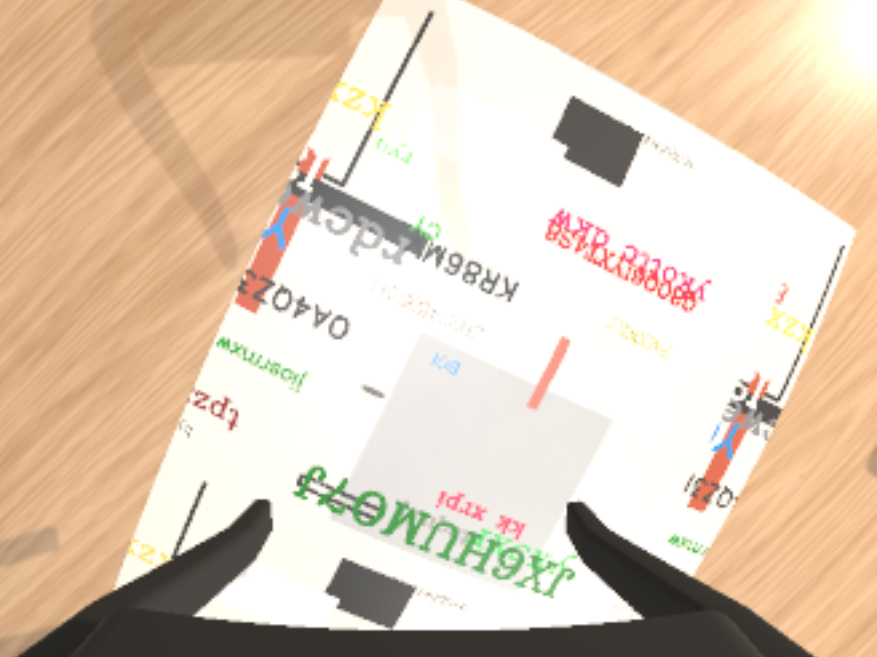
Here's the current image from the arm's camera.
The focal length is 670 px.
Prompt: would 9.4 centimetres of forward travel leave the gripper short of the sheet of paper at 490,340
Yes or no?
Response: No

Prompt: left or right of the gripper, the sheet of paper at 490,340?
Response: Right

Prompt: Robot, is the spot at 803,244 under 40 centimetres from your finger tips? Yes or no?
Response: Yes

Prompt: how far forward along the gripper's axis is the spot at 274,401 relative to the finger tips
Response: Approximately 2.8 inches

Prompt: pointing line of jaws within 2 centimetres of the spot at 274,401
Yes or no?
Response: No

